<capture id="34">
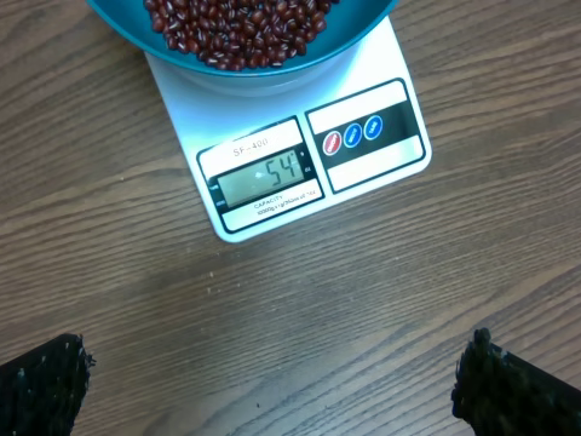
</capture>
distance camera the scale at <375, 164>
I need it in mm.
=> 258
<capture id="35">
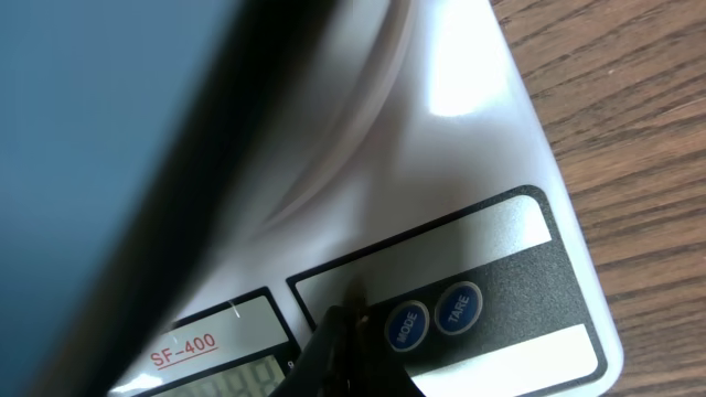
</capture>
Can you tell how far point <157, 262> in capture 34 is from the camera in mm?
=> 262
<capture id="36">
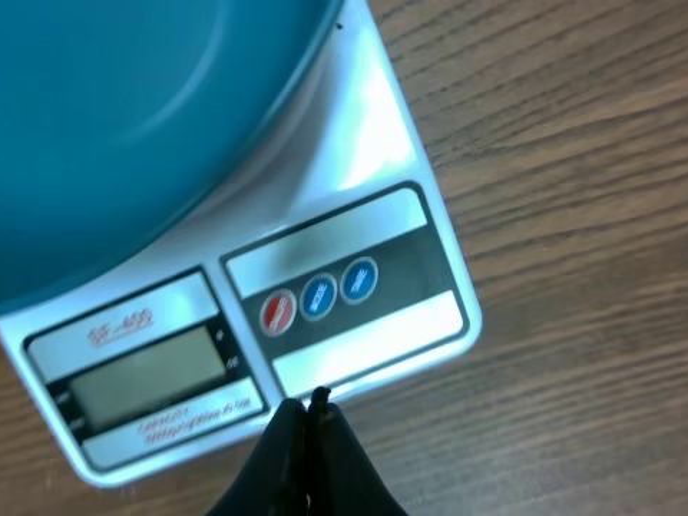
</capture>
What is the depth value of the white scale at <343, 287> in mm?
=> 152
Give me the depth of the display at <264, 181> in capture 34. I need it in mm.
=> 249
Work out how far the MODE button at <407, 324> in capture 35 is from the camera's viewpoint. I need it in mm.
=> 95
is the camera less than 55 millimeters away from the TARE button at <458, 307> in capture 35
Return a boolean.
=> false
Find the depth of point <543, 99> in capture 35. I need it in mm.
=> 101
